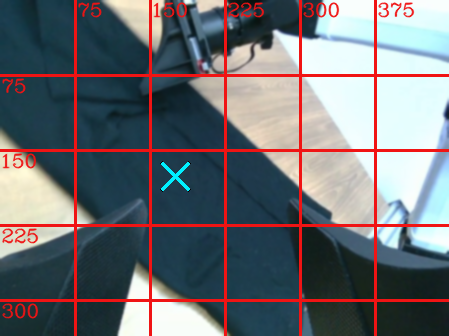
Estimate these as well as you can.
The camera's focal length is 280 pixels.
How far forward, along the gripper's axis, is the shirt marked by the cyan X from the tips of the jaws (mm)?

155 millimeters

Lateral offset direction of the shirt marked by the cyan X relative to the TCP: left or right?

left

